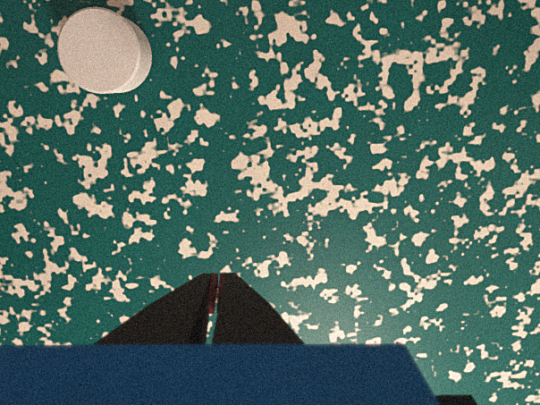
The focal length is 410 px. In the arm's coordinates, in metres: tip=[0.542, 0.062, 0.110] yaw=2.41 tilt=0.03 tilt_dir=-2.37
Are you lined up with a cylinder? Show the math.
Cylinder: pixel (104, 51)
Spot straight below the gripper: (230, 201)
Offset right in the image ≈ -0.057 m
Offset up in the image ≈ 0.080 m
Image right, in the arm's axes = (cos(yaw), sin(yaw)) = (cos(2.41), sin(2.41)) = (-0.744, 0.668)
Image up, in the arm's axes = (-sin(yaw), cos(yaw)) = (-0.668, -0.744)
Move = offset right × image right + offset up × image up = -0.057 × (-0.744, 0.668) + 0.080 × (-0.668, -0.744) = (-0.011, -0.098) m
Goal = tip + move = (0.542, 0.062) + (-0.011, -0.098) = (0.531, -0.036) m
Length of the move = √((-0.011)² + (-0.098)²) = 0.099 m
Lined up (within 0.02 m)? 0.099 ≥ 0.02, so no
